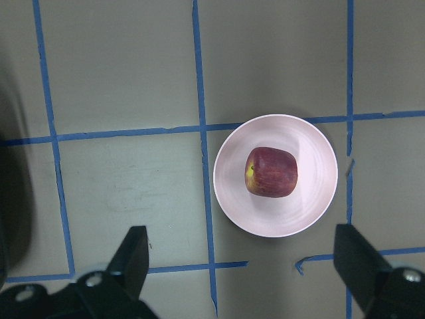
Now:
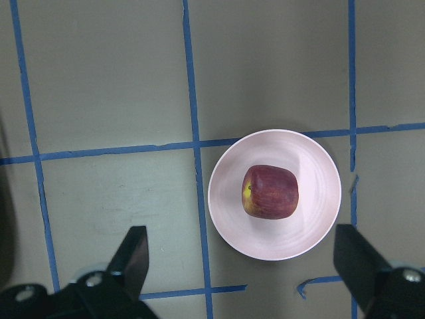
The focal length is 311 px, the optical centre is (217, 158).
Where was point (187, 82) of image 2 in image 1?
[195, 69]
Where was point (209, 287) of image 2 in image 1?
[213, 262]
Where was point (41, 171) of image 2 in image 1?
[58, 151]
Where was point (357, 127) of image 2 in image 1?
[354, 114]
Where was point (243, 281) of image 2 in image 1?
[245, 257]
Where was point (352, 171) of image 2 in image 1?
[348, 155]
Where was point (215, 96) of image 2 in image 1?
[221, 83]
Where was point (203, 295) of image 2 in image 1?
[207, 270]
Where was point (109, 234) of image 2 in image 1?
[120, 212]
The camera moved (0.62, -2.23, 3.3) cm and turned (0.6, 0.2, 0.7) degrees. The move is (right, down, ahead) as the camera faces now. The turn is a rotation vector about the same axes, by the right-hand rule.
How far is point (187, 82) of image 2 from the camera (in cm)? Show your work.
Match in image 1: (195, 69)
Lens distortion: small
With the camera's turn undone = (195, 69) rotated by (-0.6, -0.2, -0.7) degrees = (193, 73)
Disparity in y = 73 - 82 = -9 px, too small to triangulate
Depth by eye ~ 45.9 cm
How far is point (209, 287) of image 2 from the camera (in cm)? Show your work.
Match in image 1: (213, 262)
Lens distortion: small
With the camera's turn undone = (213, 262) rotated by (-0.6, -0.2, -0.7) degrees = (213, 266)
Disparity in y = 266 - 287 = -21 px
Pixels from centre = 266 - 158 = 108 px
Depth = (focal length * move down - pixels from centre * move ahead) / disparity = (311 * (-2.23) - 108 * 3.3) / (-21) = (-693.53 - 356.4) / (-21) = -1049.93 / (-21) = 50.0 cm
